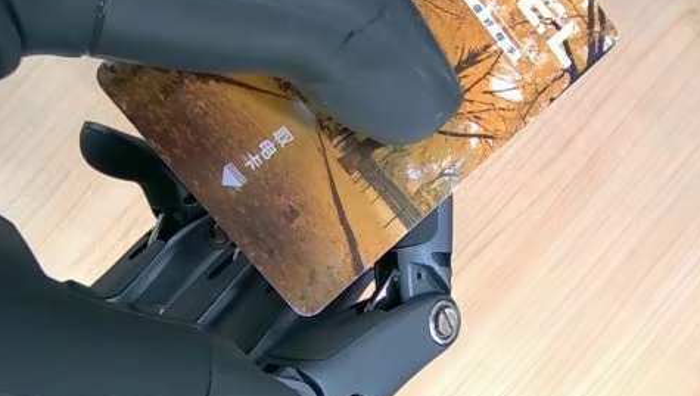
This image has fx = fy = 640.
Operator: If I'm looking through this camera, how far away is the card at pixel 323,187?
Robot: 12.3 centimetres.
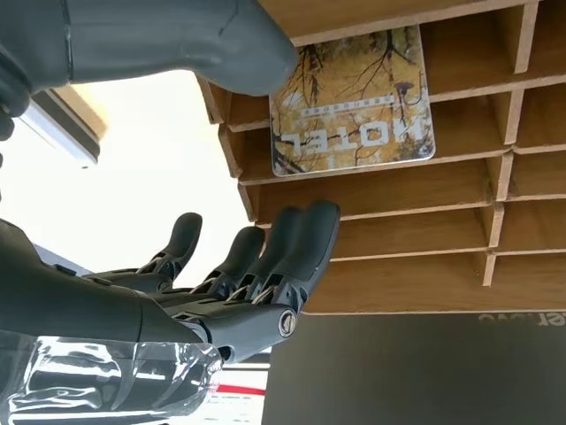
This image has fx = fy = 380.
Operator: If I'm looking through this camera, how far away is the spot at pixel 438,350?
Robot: 26.1 centimetres.
